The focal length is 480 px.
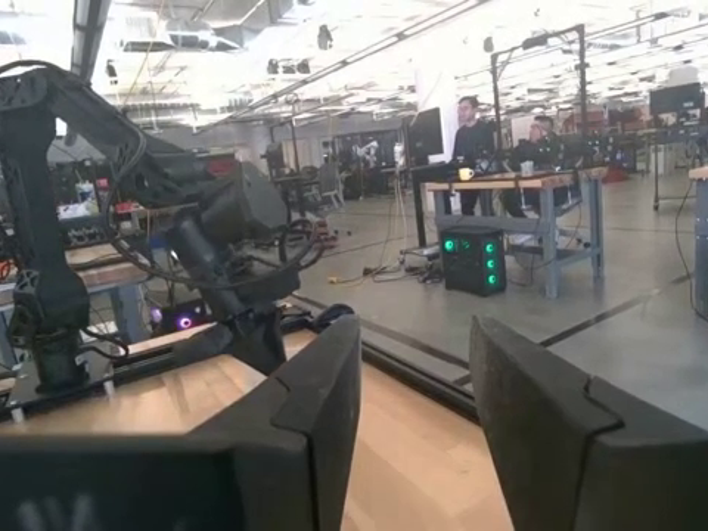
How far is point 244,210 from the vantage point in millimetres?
471

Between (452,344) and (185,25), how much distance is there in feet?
12.964

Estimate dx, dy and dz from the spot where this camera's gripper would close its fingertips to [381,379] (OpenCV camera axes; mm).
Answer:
(20, 126, 495)

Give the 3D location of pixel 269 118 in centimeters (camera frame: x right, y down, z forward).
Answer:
(-85.2, -148.5, 487.8)

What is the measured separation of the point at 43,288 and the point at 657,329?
9.139 ft

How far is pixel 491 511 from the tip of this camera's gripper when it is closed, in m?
0.312

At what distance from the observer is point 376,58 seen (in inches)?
183.85

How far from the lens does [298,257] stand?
513 millimetres

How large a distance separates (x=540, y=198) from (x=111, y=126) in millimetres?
3059

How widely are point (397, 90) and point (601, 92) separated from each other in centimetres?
185.4

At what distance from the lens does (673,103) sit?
11.478 feet

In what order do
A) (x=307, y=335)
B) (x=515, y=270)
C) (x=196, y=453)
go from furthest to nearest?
(x=515, y=270), (x=307, y=335), (x=196, y=453)

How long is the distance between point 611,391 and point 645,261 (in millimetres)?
4130

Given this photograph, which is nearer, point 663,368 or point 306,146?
point 663,368

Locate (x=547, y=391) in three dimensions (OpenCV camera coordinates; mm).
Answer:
(29, 19, 71)

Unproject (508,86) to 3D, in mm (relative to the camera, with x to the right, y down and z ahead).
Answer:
(1340, -1556, 4090)

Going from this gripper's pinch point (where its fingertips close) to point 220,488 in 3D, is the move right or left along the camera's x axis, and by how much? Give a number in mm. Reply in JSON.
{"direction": "left", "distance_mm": 25}

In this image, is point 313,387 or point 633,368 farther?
point 633,368

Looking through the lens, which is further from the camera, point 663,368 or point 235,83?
point 235,83

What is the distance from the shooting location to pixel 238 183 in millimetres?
479

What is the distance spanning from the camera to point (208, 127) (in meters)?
4.843

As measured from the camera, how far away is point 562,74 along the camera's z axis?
12.735ft

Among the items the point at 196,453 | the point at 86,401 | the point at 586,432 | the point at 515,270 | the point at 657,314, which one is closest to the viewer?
the point at 196,453

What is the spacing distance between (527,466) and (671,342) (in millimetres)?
2766

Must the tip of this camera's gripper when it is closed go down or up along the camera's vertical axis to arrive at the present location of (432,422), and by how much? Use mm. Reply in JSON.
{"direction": "down", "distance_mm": 142}

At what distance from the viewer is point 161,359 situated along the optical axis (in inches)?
28.73

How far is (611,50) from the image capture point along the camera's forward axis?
12.146 ft
